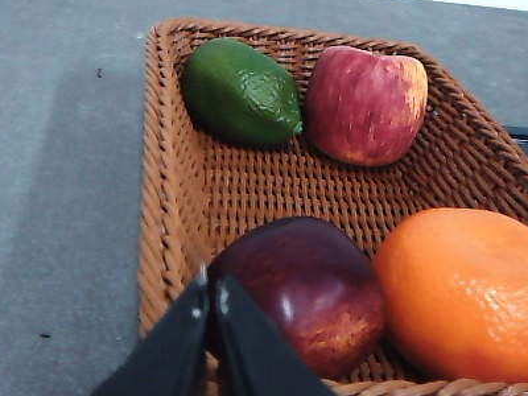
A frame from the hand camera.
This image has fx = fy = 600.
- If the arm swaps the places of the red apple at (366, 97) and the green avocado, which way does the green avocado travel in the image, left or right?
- Right.
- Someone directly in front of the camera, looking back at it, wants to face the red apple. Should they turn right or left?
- Left.
